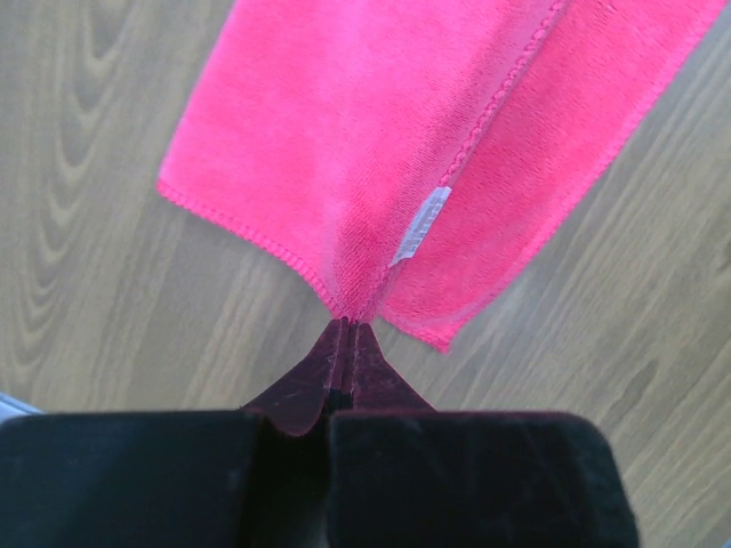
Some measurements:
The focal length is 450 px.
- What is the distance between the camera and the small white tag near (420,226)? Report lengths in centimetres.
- ~17.2 cm
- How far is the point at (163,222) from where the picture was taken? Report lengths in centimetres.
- ~20.9 cm
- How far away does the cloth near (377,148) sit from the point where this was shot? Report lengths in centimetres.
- ~17.6 cm
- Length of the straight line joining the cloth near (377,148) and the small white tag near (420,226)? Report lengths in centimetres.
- ~3.5 cm
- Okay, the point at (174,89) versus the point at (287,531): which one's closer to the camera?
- the point at (287,531)
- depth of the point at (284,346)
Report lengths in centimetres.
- ~22.5 cm
